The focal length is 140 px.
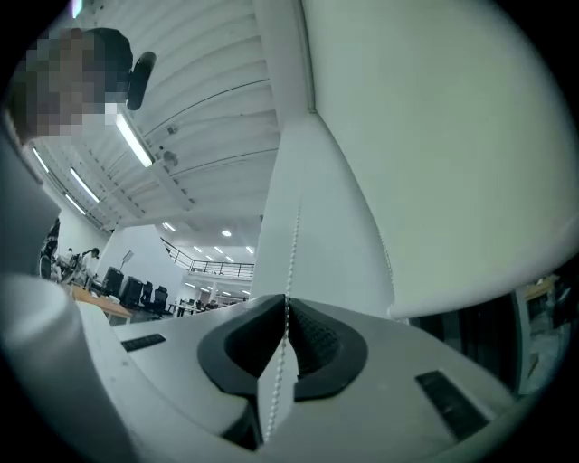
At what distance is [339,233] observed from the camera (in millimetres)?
238

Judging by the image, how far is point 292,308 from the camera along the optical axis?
91mm

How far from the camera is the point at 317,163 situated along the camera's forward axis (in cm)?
37.5

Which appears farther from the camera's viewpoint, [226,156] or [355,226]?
[226,156]

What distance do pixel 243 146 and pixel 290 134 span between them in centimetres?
93.2

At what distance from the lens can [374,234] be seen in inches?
8.63

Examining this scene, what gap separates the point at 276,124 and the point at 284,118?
230 mm

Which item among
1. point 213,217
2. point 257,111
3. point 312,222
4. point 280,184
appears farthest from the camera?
point 213,217

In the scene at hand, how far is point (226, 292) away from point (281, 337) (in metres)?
4.80

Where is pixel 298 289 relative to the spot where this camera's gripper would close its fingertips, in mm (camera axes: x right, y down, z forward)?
(26, 37, 91)

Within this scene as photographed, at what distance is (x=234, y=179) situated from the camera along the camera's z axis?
162.5cm

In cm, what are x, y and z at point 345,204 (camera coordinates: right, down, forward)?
(12.3, -5.4, 26.9)

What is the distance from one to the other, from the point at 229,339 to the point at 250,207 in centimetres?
187.7

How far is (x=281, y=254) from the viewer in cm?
23.7

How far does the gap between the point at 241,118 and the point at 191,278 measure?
5108 millimetres

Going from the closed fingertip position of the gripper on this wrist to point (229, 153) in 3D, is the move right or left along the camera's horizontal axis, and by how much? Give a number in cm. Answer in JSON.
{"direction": "left", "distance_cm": 61.4}

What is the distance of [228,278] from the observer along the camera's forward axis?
13.837 ft

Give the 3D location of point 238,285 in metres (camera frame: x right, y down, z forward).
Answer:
(-1.549, 1.779, 4.125)

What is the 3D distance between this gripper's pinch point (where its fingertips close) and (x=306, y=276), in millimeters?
110

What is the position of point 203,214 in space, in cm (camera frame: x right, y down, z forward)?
(-129.7, -24.7, 193.7)

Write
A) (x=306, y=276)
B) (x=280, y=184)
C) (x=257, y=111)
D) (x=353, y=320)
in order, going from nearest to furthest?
1. (x=353, y=320)
2. (x=306, y=276)
3. (x=280, y=184)
4. (x=257, y=111)

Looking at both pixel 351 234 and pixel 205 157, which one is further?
pixel 205 157

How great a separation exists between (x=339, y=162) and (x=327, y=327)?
1.333 feet

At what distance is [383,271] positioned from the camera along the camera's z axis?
183mm

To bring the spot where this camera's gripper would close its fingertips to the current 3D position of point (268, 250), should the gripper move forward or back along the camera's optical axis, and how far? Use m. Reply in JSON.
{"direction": "forward", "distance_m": 0.137}

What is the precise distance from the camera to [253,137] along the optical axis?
1.17 meters

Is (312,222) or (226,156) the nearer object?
(312,222)
